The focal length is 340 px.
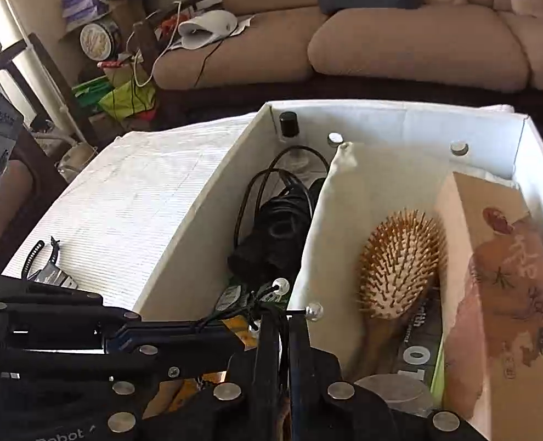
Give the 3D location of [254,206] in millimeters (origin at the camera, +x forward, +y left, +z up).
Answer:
(358, 18, 15)

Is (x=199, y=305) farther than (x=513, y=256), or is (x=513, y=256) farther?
(x=199, y=305)

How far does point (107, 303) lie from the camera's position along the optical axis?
1.260 feet

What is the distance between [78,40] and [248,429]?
213.8cm

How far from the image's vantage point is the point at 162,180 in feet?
1.75

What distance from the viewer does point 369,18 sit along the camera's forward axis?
88.8 cm

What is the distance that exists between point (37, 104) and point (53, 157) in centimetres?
49.4

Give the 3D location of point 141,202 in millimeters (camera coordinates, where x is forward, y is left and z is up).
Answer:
(512, 207, 31)

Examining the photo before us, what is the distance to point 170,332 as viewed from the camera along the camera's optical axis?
135 millimetres

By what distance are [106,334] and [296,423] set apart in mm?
96

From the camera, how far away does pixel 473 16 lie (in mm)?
818

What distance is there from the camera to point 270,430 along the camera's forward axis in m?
0.07

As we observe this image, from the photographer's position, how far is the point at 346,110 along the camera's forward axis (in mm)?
361

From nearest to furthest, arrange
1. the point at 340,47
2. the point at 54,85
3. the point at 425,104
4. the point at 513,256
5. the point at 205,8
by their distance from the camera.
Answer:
the point at 513,256 → the point at 425,104 → the point at 340,47 → the point at 54,85 → the point at 205,8

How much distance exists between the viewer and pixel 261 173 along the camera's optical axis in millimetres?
378

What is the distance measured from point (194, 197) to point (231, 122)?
189 millimetres

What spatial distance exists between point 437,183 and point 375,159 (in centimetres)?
7.4

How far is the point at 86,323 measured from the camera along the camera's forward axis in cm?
12.7

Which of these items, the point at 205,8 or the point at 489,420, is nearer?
the point at 489,420

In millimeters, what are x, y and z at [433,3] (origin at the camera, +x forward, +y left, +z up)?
(942, -576, 801)

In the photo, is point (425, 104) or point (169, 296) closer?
point (169, 296)

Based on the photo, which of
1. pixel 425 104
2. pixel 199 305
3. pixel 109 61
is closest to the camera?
pixel 199 305

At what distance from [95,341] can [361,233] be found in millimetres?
221
